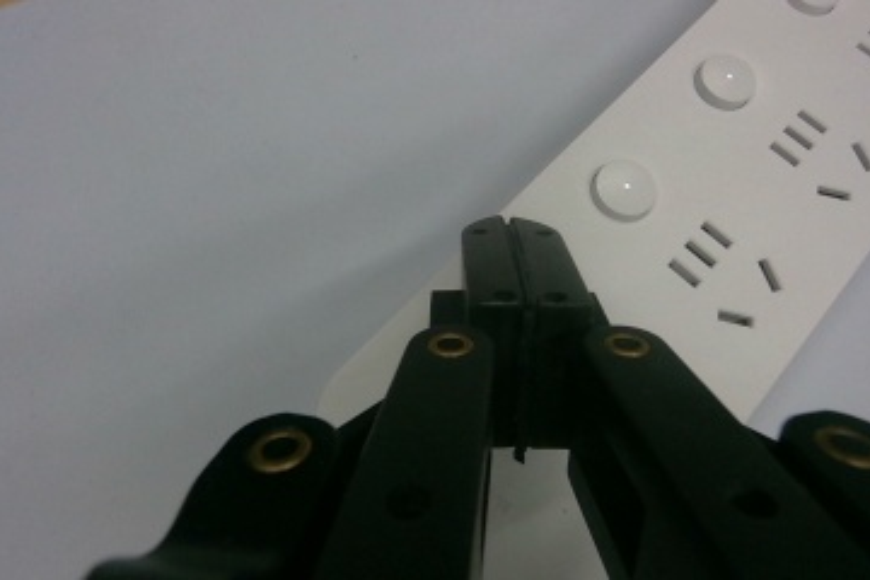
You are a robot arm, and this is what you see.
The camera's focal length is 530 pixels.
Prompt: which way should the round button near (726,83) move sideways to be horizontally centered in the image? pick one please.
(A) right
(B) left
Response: B

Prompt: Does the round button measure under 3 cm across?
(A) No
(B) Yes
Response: B

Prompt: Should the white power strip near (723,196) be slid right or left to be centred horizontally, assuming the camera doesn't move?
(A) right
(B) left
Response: B

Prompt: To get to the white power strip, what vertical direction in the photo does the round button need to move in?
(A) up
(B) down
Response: B

